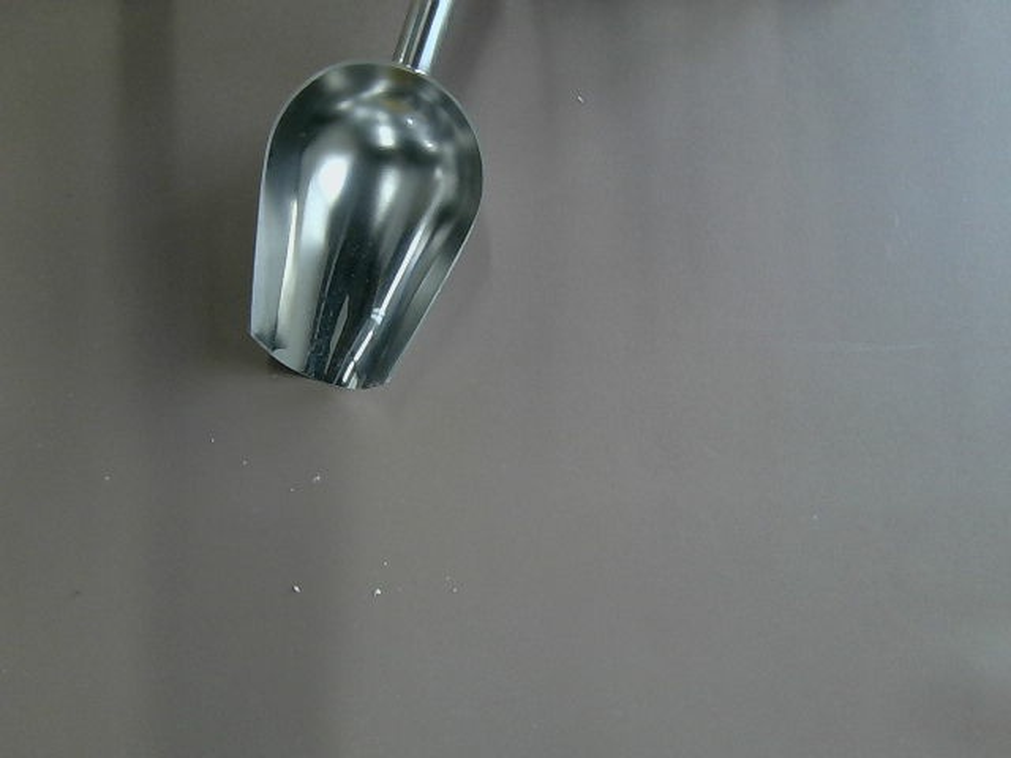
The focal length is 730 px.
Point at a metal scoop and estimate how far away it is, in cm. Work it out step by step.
Location: (367, 221)
Edges: (352, 389), (383, 63)
Size in pixels = sqrt((383 - 352)**2 + (389 - 63)**2) = 327 px
Actual size ~ 14.7 cm
Distance from the camera = focal length * actual size / size in pixels = 730 * 14.7 / 327 = 32.8 cm
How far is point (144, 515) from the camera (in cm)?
35.6
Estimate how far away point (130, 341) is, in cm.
35.5
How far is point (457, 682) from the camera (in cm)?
36.2
